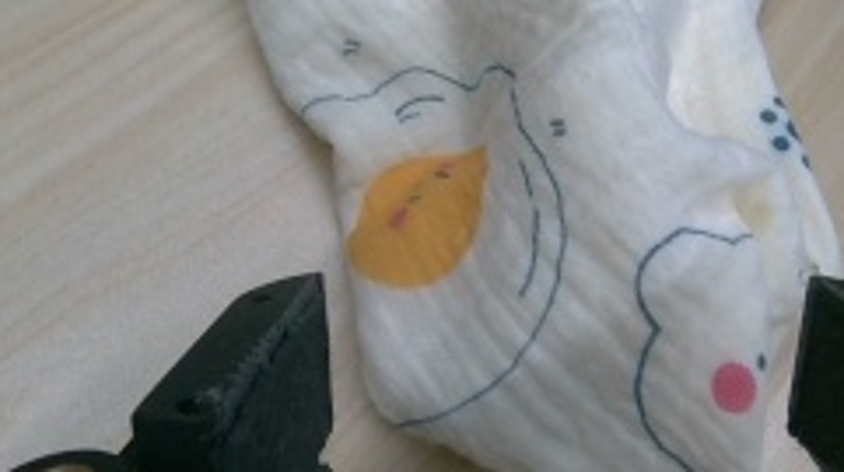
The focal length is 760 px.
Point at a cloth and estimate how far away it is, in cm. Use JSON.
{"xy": [562, 194], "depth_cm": 12.5}
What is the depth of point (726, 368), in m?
0.124
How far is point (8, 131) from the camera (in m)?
0.156
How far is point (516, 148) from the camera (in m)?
0.131
